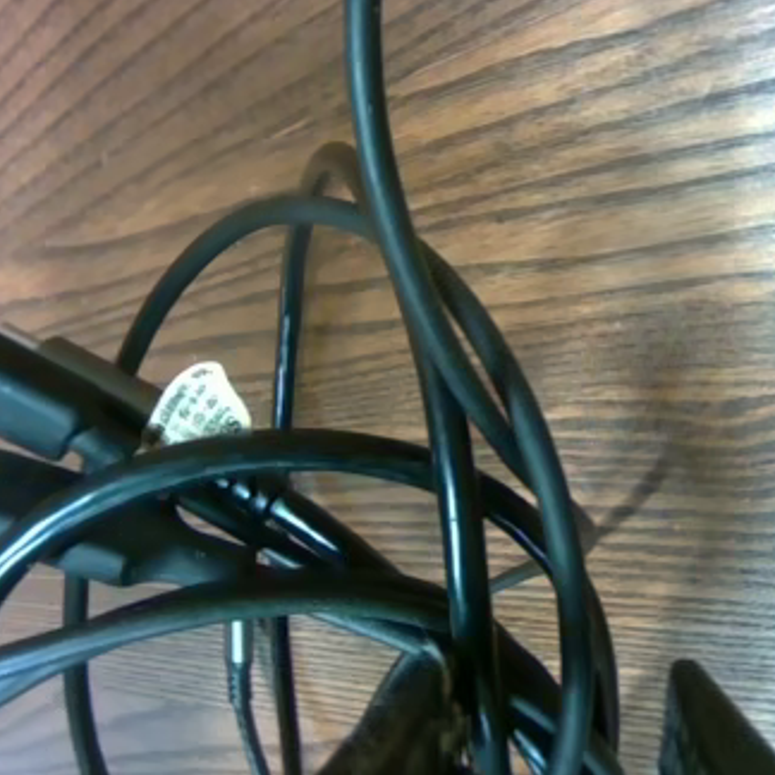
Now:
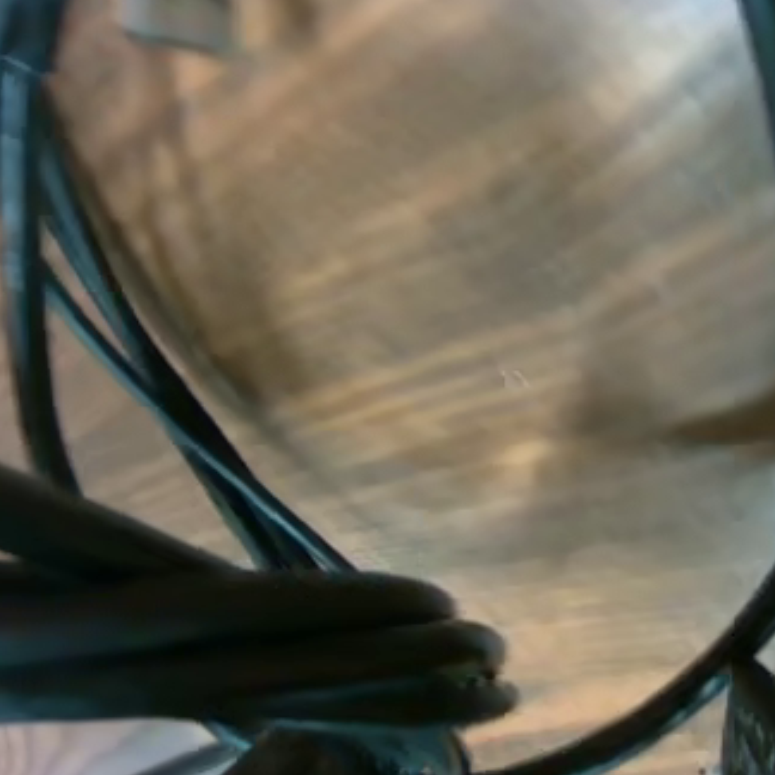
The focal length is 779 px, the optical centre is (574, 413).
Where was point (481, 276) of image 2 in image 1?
[690, 456]
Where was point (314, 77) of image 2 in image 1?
[617, 286]
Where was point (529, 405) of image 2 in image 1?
[688, 555]
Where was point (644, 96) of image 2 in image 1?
out of view
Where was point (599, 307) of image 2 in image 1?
out of view
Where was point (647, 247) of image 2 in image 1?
out of view
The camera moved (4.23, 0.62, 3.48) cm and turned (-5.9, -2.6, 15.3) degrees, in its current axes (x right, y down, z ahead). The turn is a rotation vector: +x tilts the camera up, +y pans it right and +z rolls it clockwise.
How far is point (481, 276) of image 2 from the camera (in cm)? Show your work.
Match in image 1: (690, 456)
Lens distortion: small
Without the rotation = (690, 456) rotated by (5.9, 2.6, -15.3) degrees = (723, 339)
Disparity in x = 723 - 481 = 242 px
Pixels from centre = 723 - 574 = 149 px
Depth = (focal length * move right - pixels from centre * move ahead) / disparity = (779 * 4.23 - 149 * 3.48) / 242 = (3295.17 - 518.52) / 242 = 2776.65 / 242 = 11.5 cm
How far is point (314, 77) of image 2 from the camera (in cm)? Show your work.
Match in image 1: (617, 286)
Lens distortion: small
Without the rotation = (617, 286) rotated by (5.9, 2.6, -15.3) degrees = (607, 191)
Disparity in x = 607 - 314 = 293 px
Pixels from centre = 607 - 574 = 33 px
Depth = (focal length * move right - pixels from centre * move ahead) / disparity = (779 * 4.23 - 33 * 3.48) / 293 = (3295.17 - 114.84) / 293 = 3180.33 / 293 = 10.9 cm
